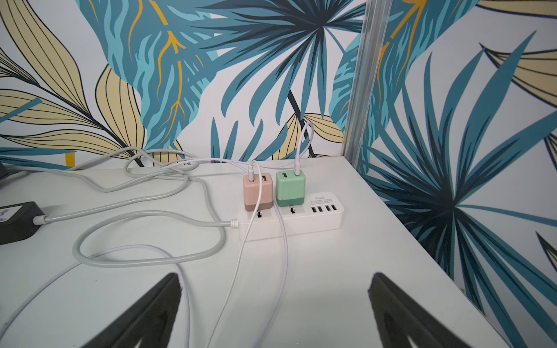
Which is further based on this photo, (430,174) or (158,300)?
(430,174)

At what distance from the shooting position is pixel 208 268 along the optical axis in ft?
0.811

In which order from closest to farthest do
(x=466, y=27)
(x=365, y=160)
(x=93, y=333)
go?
(x=93, y=333)
(x=466, y=27)
(x=365, y=160)

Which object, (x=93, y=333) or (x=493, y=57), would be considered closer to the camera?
(x=93, y=333)

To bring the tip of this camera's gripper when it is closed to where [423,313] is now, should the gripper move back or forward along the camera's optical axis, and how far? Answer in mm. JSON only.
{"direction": "back", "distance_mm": 27}

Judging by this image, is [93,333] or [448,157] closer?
[93,333]

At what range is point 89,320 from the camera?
200mm

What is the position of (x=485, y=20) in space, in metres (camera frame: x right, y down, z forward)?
(0.248, -0.164, 0.227)

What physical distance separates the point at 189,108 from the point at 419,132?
456mm

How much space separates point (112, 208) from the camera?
341 millimetres

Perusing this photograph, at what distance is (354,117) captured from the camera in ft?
1.548

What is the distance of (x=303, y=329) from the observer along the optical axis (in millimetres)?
193

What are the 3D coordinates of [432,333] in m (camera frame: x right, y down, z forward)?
(0.049, 0.047, 0.060)

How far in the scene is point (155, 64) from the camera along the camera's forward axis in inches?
15.68

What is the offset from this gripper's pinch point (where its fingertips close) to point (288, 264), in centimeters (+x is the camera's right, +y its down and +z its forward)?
(1.8, 6.1, 15.7)

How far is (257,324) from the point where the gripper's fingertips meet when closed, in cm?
13.9

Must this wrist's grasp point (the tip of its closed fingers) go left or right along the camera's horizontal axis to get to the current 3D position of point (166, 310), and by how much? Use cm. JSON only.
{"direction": "left", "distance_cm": 4.7}

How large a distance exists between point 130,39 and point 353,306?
0.545m

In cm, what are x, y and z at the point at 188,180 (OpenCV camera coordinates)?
(-18.1, 1.9, 41.3)

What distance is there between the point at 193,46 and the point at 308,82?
0.254 m

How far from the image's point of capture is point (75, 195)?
372 mm

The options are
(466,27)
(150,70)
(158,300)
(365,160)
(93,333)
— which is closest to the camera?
(158,300)

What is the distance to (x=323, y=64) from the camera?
0.442 metres

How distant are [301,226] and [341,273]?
0.075 m

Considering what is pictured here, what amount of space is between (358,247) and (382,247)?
0.033m

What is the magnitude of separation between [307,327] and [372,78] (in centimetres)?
45.3

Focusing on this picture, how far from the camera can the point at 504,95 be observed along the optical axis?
0.216m
